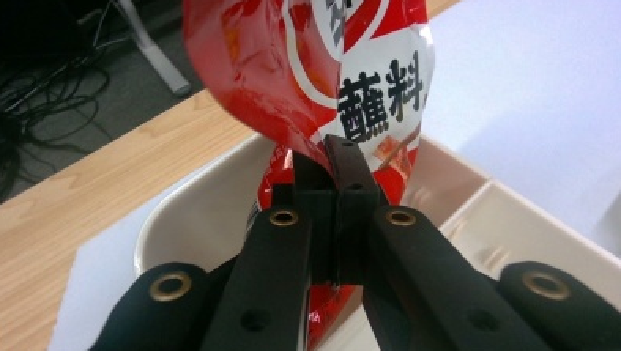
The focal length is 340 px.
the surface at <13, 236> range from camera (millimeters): 242
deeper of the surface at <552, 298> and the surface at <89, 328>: surface at <89, 328>
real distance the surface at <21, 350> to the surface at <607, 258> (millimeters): 305
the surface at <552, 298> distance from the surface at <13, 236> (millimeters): 319
